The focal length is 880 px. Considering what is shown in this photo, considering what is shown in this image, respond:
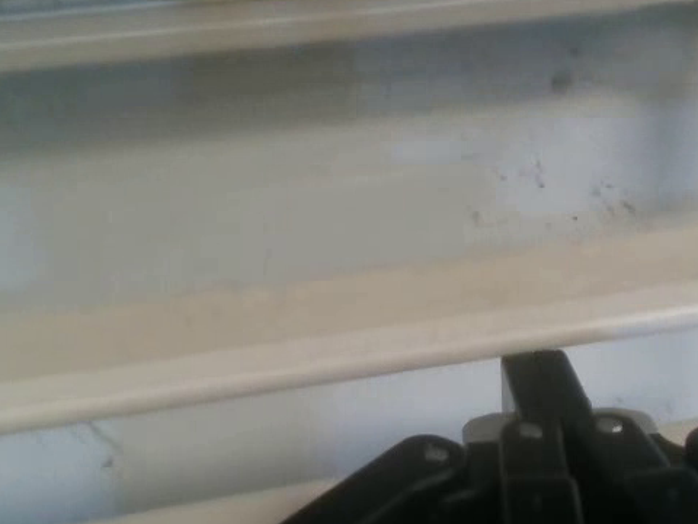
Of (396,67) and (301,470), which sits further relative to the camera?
(396,67)

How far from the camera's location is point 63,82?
393 millimetres

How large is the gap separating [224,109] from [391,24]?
0.085 metres

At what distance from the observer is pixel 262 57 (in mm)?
398

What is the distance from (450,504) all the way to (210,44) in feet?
1.011

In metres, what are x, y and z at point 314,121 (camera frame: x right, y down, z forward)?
(-0.015, -0.062, 0.388)

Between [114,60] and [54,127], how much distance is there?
0.039m

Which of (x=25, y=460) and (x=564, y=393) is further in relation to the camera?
(x=25, y=460)

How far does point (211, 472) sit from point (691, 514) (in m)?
0.246

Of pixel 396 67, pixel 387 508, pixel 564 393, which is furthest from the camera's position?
pixel 396 67

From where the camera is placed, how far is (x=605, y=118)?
390mm

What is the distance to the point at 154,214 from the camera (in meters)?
0.373

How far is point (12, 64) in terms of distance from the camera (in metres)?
0.388

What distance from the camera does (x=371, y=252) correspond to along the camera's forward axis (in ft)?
1.198

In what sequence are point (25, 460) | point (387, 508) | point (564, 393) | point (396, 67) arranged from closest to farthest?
point (387, 508) < point (564, 393) < point (25, 460) < point (396, 67)

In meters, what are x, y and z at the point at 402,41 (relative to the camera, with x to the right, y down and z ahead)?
(0.025, -0.102, 0.405)

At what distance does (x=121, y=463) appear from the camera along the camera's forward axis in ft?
1.082

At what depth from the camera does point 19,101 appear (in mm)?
389

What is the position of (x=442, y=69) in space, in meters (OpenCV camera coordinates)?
(0.043, -0.088, 0.399)

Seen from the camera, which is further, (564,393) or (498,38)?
(498,38)

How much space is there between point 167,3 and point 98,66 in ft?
0.165

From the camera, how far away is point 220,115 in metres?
0.389

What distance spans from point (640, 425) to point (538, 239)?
0.758ft
